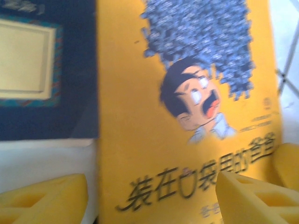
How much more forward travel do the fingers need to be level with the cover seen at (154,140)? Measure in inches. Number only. 0.5
